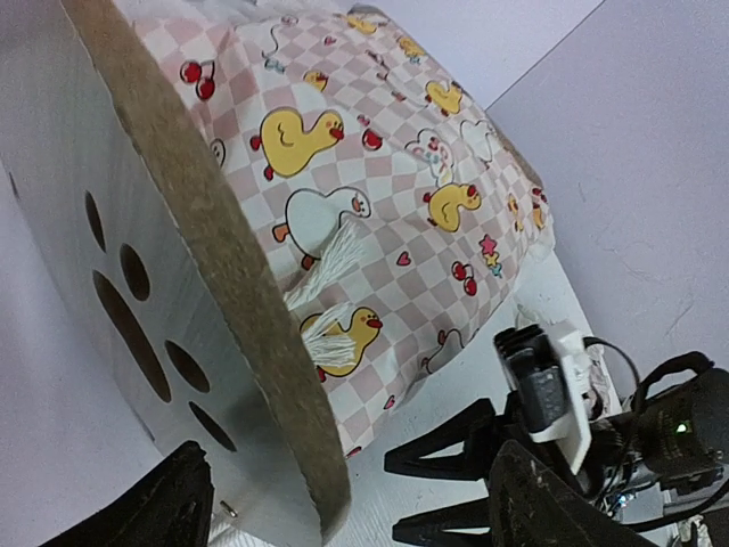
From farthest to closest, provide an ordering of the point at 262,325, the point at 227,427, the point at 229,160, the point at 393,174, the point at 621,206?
the point at 621,206 > the point at 393,174 > the point at 229,160 > the point at 227,427 > the point at 262,325

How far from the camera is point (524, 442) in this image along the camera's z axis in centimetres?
19.5

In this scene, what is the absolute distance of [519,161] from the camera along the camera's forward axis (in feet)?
1.192

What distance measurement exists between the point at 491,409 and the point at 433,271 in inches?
3.92

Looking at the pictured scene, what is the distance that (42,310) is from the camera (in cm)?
22.8

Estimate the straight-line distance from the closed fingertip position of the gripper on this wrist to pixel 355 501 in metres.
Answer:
0.252

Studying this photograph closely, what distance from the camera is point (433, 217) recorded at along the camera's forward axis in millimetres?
245

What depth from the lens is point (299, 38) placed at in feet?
0.799

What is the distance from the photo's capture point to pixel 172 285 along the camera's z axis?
0.067 m

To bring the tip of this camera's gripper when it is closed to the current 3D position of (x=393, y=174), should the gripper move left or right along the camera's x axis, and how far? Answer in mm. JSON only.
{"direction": "right", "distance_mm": 24}

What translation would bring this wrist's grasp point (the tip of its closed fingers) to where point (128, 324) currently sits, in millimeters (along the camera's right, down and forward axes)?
(-74, -34, 20)

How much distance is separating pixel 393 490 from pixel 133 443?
22.8 centimetres

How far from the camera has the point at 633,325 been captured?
65.1 cm

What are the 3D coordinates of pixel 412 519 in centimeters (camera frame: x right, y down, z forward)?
(3.1, 13.6, 18.0)

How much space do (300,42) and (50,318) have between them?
0.899ft

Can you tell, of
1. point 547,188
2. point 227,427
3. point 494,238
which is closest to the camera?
point 227,427

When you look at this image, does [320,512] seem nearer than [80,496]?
Yes

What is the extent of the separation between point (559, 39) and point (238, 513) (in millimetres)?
958

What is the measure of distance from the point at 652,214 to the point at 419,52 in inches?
23.48

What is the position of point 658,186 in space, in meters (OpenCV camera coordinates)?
(0.591, -0.158, 0.587)

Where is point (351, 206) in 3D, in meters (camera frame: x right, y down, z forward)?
(-0.002, -0.034, 0.215)

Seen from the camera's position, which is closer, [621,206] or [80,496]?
[80,496]

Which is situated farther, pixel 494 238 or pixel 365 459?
pixel 365 459

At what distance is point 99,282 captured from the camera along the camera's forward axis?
11.3 cm

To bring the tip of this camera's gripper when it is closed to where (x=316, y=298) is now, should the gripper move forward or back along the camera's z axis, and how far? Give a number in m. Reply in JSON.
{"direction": "forward", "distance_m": 0.109}

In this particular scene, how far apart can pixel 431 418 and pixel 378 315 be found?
0.226 metres

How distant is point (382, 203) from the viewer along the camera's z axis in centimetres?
22.4
